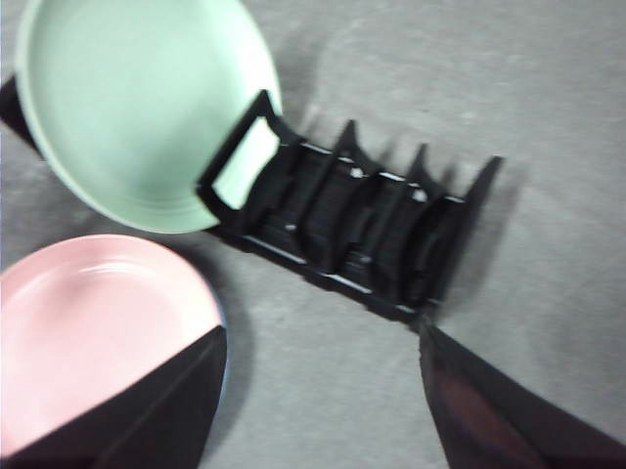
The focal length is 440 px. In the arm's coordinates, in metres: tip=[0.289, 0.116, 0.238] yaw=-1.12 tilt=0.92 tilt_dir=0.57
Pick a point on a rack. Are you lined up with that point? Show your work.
Rack: pixel (362, 230)
Where the gripper would land if it went straight down: (364, 434)
Gap right in the picture ≈ 0.007 m
Gap up in the picture ≈ 0.147 m
Picture right, in the arm's axes = (cos(yaw), sin(yaw)) = (cos(-1.12), sin(-1.12)) = (0.436, -0.900)
Picture up, in the arm's axes = (-sin(yaw), cos(yaw)) = (0.900, 0.436)
Move = gap right × picture right + gap up × picture up = 0.007 × (0.436, -0.900) + 0.147 × (0.900, 0.436) = (0.135, 0.058) m
Target = tip + move = (0.289, 0.116) + (0.135, 0.058) = (0.424, 0.174) m
Distance to move = √(0.135² + 0.058²) = 0.147 m
Lined up (within 0.02 m)? 0.147 ≥ 0.02, so no
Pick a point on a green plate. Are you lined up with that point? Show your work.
Green plate: pixel (128, 108)
Where the gripper would land if it went straight down: (364, 434)
Gap right in the picture ≈ -0.155 m
Gap up in the picture ≈ 0.202 m
Picture right, in the arm's axes = (cos(yaw), sin(yaw)) = (cos(-1.12), sin(-1.12)) = (0.436, -0.900)
Picture up, in the arm's axes = (-sin(yaw), cos(yaw)) = (0.900, 0.436)
Move = gap right × picture right + gap up × picture up = -0.155 × (0.436, -0.900) + 0.202 × (0.900, 0.436) = (0.114, 0.228) m
Target = tip + move = (0.289, 0.116) + (0.114, 0.228) = (0.403, 0.344) m
Distance to move = √(0.114² + 0.228²) = 0.255 m
Lined up (within 0.02 m)? 0.255 ≥ 0.02, so no
